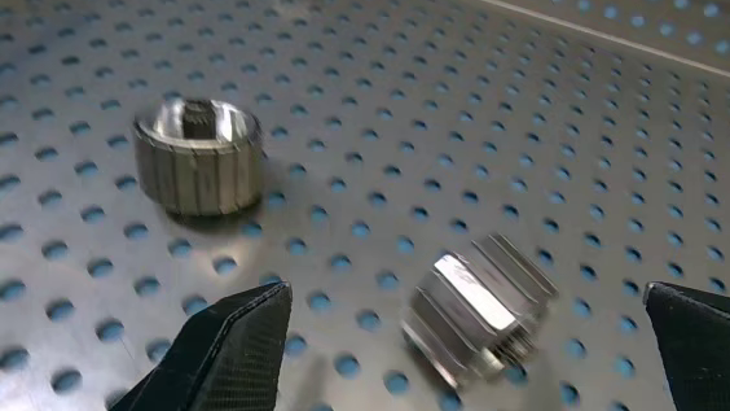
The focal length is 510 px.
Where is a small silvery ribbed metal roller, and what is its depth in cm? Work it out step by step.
Pixel: (197, 147)
Opposite edges: (136, 156), (262, 156)
Apparent span = 262 − 136 = 126 px
Physical span ≈ 3.7 cm
Depth = focal length × physical span / apparent span = 510 × 3.7 / 126 = 15.0 cm
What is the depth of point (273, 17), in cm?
24.2
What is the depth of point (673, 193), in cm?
20.4
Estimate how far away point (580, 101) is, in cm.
23.5
